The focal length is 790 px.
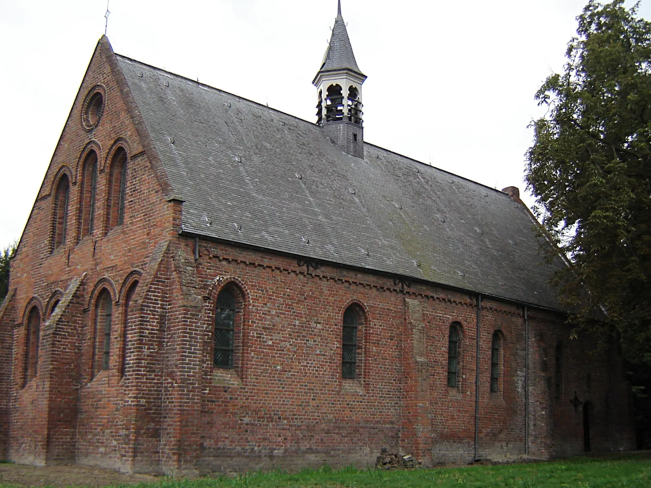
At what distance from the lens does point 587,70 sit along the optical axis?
81.5 ft

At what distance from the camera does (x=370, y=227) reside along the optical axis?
25776mm

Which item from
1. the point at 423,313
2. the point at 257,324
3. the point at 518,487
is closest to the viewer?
the point at 518,487

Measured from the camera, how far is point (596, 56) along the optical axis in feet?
78.3

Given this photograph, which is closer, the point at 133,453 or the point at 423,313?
the point at 133,453

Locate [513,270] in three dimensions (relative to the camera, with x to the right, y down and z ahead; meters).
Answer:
(7.24, 1.03, 30.24)

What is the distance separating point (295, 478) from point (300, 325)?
16.3 ft

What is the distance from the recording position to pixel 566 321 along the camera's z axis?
95.7ft

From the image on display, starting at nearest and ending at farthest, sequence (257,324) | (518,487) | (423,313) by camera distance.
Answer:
(518,487), (257,324), (423,313)

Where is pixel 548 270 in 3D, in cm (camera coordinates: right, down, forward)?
(931, 112, 3284)

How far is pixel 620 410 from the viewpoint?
1277 inches

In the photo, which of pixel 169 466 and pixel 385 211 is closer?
pixel 169 466

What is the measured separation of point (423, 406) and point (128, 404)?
919 cm

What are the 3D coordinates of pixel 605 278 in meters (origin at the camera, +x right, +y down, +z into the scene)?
(8.41, 1.03, 23.58)

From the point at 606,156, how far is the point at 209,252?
12.3 m

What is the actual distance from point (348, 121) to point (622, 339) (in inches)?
514

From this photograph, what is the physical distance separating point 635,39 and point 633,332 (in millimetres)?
9821

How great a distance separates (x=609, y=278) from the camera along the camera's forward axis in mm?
23267

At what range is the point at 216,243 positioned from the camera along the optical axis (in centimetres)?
1996

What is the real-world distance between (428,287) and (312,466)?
7248mm

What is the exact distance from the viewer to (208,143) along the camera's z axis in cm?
2357

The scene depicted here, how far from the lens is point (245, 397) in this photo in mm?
19944

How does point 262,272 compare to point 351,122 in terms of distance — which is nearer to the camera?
point 262,272
